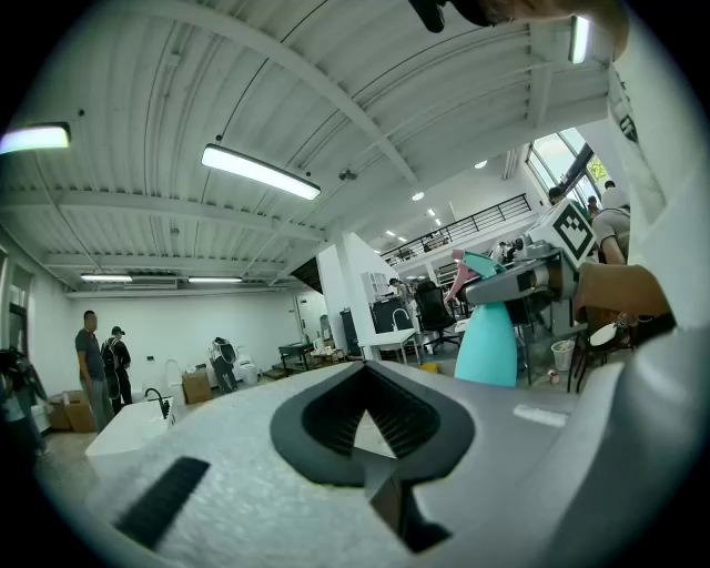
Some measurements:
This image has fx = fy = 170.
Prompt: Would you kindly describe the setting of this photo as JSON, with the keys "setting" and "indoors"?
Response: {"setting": "large workshop or lab space", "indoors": true}

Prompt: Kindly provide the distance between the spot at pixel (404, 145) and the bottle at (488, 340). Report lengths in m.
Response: Best guess: 2.3 m.

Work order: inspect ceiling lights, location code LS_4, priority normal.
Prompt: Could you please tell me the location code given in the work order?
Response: Location code LS_4

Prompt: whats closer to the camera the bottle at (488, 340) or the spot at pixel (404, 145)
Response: The bottle at (488, 340), by the look of it.

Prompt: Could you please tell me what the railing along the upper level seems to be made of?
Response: The railing seems to be made of dark metal.

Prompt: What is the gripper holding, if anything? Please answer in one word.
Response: Nothing

